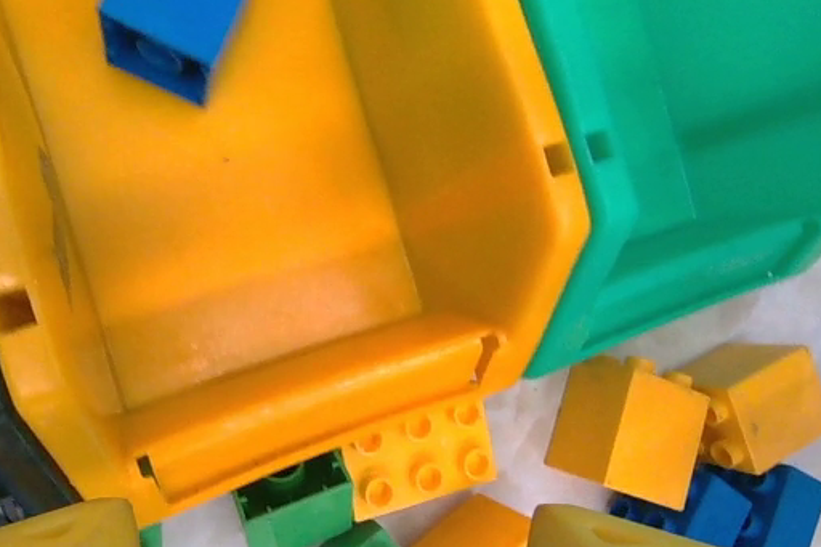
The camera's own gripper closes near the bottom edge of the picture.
Should the end effector go left or right so it's aligned with the blue lego seen at (172, 2)? Answer: left
left or right to line up w/ the tall yellow block seen at (629, 422)? Answer: right
Vertical offset of the blue lego seen at (172, 2) w.r.t. gripper axis, tool frame. A rough figure will do. Answer: up 71 millimetres
How far is it, along the gripper's heading, from the fingertips to the blue lego seen at (172, 2)? A rough figure will do. Answer: 109 millimetres
lateral offset of the orange bin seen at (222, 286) from the gripper fingers? A rough figure will do. Answer: left 34 millimetres
the depth at the tall yellow block seen at (629, 422)? A rough figure will do. Answer: 196 millimetres
